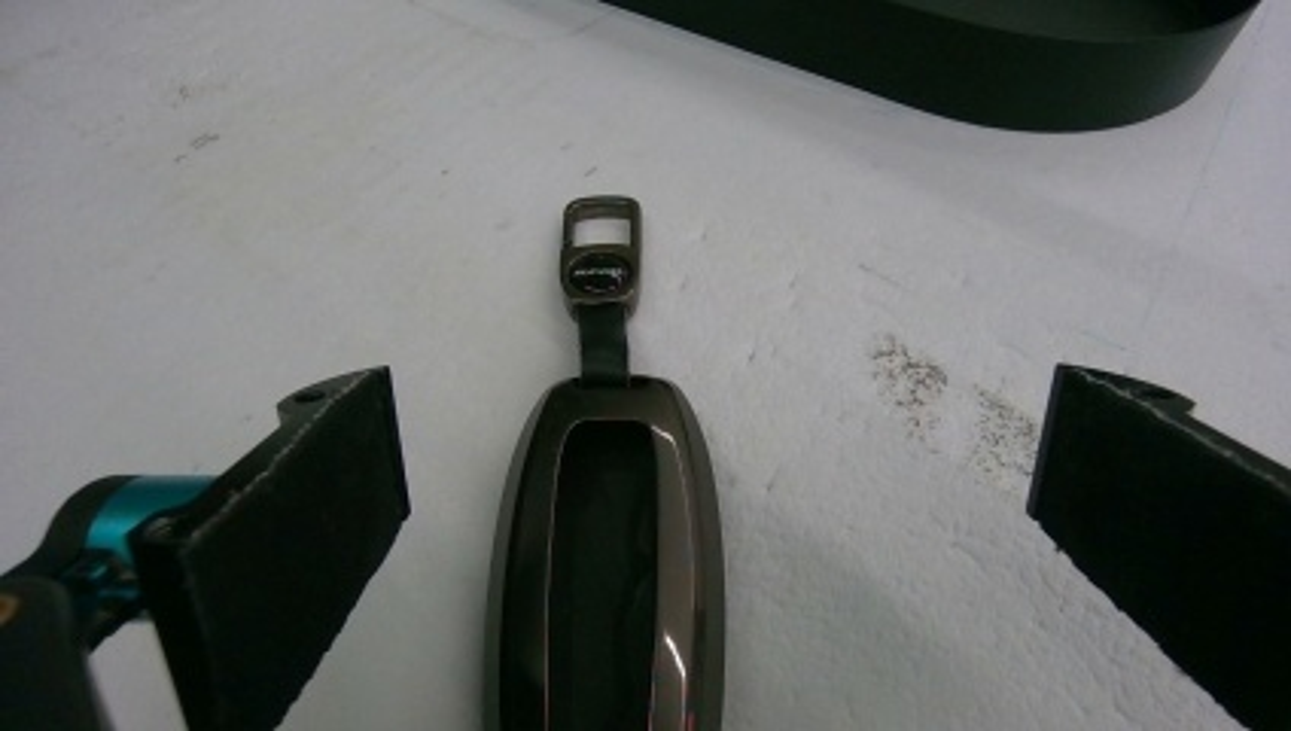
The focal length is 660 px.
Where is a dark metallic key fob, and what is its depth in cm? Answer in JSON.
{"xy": [607, 604], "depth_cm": 11.3}
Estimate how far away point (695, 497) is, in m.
0.12
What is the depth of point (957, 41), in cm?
19.3
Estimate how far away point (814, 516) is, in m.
0.14
